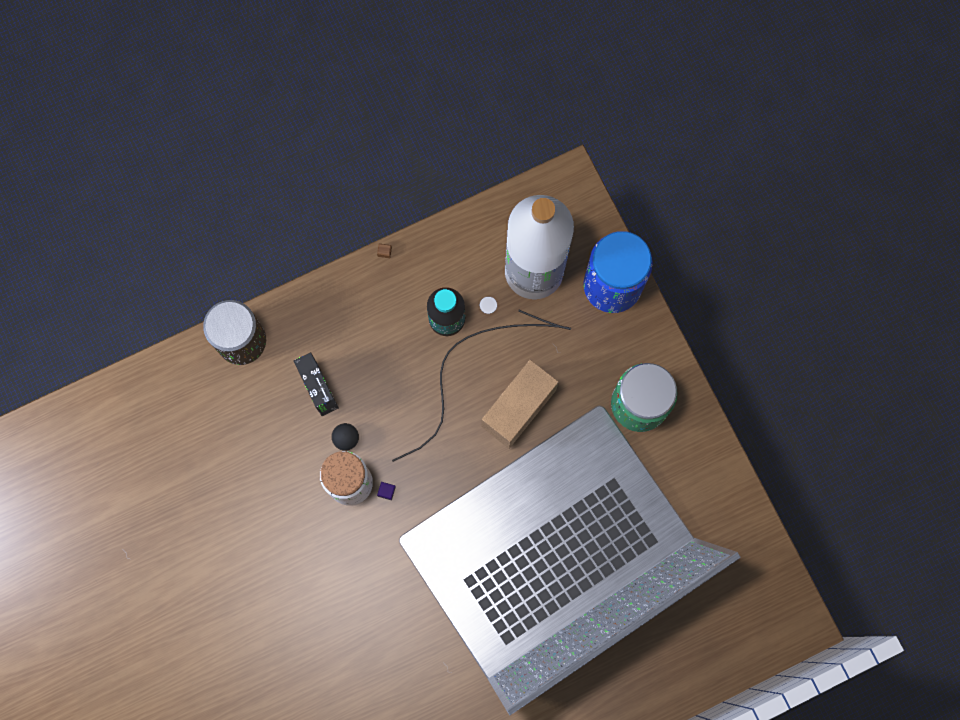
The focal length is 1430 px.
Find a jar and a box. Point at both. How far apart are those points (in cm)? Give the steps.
Jar: at (617, 272), depth: about 198.7 cm
Box: at (316, 384), depth: about 202.6 cm
Offset across the image: about 45.0 cm
Depth offset = 202.6 - 198.7 = 3.9 cm
Distance = sqrt(offset across the image^2 + depth offset^2) = sqrt(45.0^2 + 3.9^2) = 45.2 cm
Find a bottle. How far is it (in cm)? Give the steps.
Position in the image: (446, 311)
Opposite edges: (427, 311), (464, 311)
Size in pixels = 464 - 427 = 37 px
Actual size: about 5.3 cm
Depth = focal length * actual size / size in pixels = 1430 * 5.3 / 37 = 204.8 cm
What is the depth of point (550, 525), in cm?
205.6
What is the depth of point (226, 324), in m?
2.013
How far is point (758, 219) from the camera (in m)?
2.929
